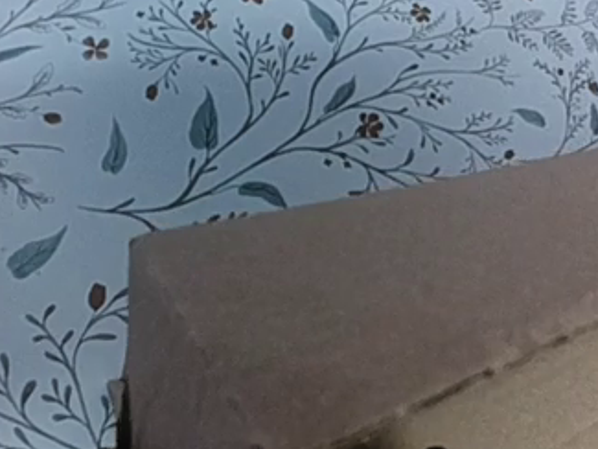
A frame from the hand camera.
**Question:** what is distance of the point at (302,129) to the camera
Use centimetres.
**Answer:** 31.3cm

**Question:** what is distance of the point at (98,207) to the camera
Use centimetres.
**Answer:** 27.0cm

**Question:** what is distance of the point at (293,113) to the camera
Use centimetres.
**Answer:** 31.3cm

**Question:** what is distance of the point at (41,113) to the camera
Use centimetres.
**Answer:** 27.0cm

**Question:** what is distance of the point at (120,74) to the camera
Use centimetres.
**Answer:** 28.7cm

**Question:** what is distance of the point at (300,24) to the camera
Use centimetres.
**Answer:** 32.7cm

